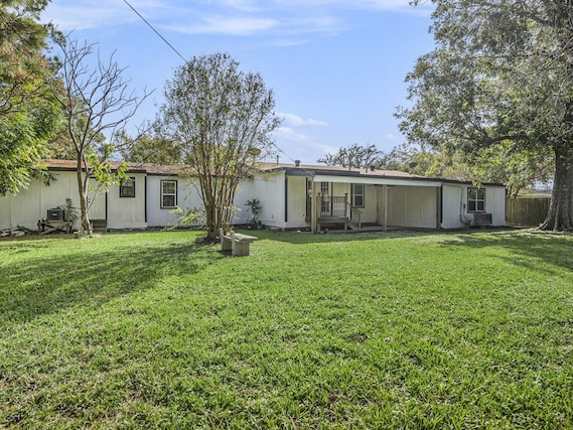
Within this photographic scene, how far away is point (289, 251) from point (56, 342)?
228 inches

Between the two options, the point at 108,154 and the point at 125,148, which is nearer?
the point at 108,154

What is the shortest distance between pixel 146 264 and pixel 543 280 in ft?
22.2

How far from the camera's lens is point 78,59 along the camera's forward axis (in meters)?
11.9

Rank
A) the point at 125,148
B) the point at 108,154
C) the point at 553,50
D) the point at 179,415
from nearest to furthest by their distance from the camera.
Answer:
the point at 179,415 → the point at 553,50 → the point at 108,154 → the point at 125,148

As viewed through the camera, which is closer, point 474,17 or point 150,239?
point 474,17

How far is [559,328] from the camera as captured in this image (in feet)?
12.1

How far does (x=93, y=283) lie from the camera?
5.26 m

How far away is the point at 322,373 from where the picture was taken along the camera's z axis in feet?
8.78

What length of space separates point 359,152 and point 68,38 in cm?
3169

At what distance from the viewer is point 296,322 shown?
3690 millimetres

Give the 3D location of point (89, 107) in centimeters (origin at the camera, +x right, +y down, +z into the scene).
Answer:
(-696, -380, 1239)

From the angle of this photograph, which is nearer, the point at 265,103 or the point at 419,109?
the point at 265,103

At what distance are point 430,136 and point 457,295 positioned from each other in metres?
12.5

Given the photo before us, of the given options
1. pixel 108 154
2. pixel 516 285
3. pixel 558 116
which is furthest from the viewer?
pixel 108 154

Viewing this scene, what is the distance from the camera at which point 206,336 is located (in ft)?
10.8

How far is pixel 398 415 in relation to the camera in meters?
2.24

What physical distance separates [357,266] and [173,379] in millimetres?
4605

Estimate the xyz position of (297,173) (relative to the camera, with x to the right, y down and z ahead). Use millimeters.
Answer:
(385, -1477, 12842)

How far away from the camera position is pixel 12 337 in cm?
323

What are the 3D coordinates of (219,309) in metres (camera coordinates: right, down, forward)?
(-0.78, 1.09, 4.10)

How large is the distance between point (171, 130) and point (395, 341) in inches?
323

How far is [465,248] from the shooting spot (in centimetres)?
949
